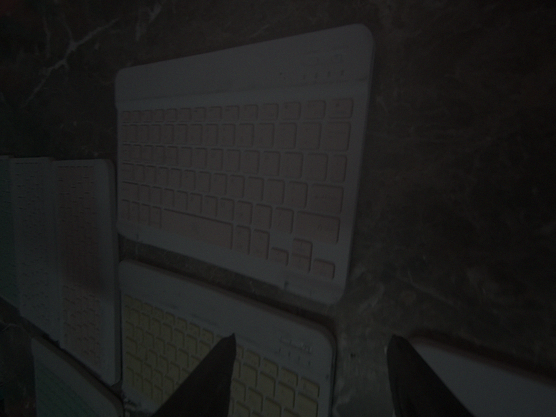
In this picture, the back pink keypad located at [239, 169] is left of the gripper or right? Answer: left
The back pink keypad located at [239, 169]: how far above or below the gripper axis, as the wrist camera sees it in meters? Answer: 0.038 m up
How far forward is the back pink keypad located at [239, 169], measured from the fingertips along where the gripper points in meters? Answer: 0.104 m
